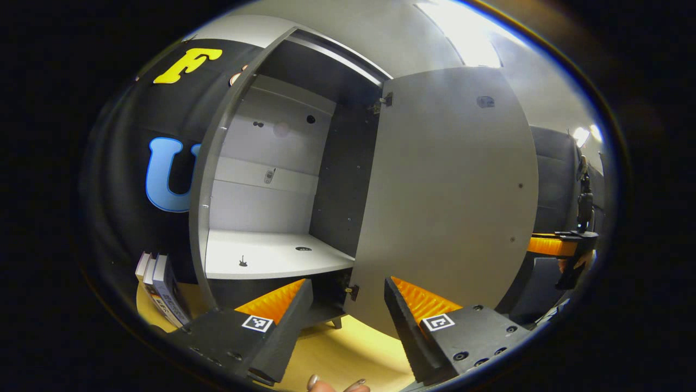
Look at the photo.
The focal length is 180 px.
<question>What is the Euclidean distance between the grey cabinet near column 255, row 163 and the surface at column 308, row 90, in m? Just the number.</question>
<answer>0.396</answer>
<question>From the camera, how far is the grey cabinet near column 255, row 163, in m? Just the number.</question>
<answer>0.492</answer>
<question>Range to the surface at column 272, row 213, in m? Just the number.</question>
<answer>0.543</answer>
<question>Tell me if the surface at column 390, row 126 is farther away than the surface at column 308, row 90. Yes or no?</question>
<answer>No.</answer>
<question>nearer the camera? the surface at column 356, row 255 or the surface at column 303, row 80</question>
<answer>surface at column 356, row 255</answer>
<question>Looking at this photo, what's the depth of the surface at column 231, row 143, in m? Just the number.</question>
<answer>0.433</answer>
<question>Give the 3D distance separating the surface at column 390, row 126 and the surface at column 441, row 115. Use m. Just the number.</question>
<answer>0.141</answer>
